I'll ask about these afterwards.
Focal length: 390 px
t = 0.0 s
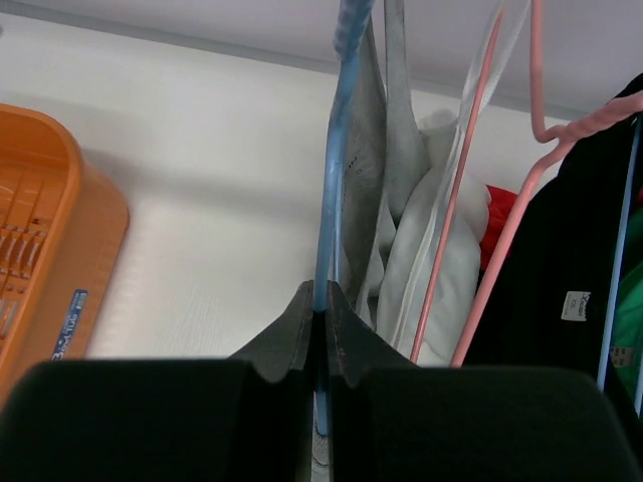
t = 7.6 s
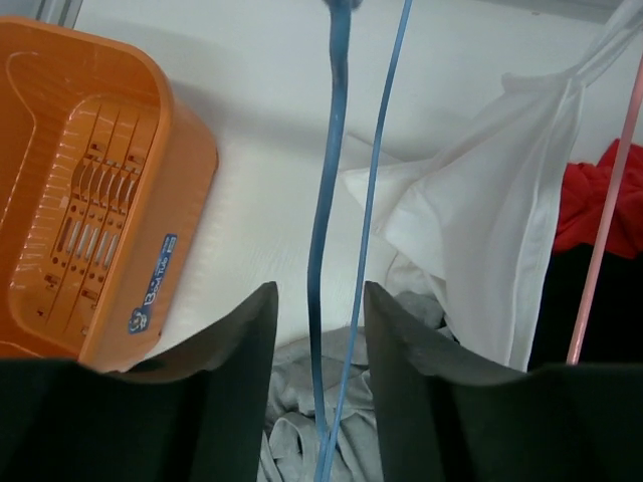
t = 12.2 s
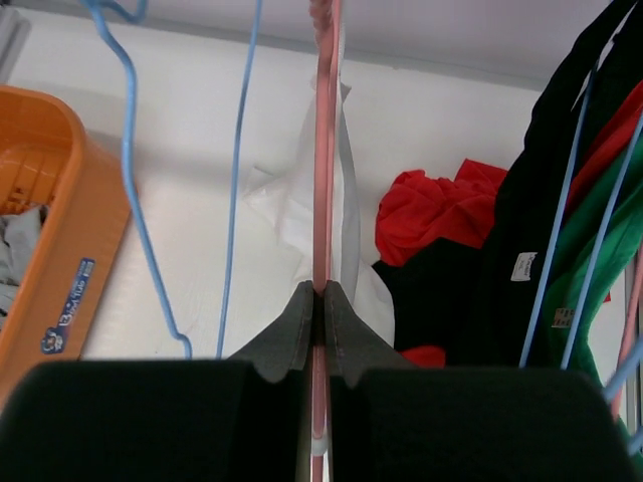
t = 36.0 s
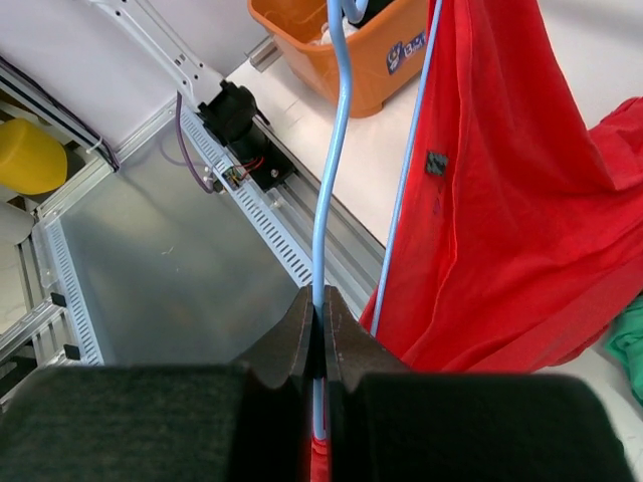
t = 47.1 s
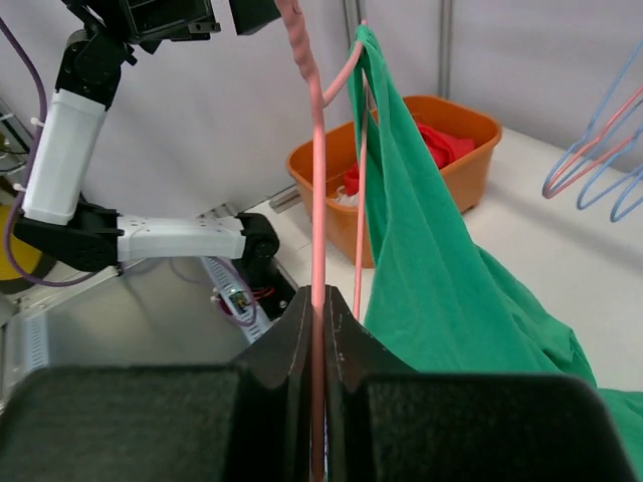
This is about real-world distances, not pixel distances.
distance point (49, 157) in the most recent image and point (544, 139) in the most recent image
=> 103 cm
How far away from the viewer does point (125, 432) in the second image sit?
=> 4 cm
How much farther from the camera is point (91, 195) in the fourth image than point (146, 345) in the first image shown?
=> 34 cm
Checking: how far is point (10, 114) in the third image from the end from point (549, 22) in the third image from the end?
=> 72 cm
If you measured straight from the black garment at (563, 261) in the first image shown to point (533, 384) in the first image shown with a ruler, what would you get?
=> 31 cm
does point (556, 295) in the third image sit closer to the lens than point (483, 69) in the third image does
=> yes
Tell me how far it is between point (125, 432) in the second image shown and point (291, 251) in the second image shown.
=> 47 cm
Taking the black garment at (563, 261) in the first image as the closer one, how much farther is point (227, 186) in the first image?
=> 28 cm
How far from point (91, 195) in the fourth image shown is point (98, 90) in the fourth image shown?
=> 22 cm
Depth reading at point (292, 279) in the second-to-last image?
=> 58 cm
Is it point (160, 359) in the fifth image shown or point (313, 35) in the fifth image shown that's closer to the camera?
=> point (160, 359) in the fifth image shown
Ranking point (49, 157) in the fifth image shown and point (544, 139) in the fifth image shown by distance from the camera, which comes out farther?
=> point (544, 139) in the fifth image shown
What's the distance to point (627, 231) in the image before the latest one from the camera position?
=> 38 cm
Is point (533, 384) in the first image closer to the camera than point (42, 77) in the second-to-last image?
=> yes
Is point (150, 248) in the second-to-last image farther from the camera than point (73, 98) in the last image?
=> yes
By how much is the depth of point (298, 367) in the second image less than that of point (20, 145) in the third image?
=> 12 cm
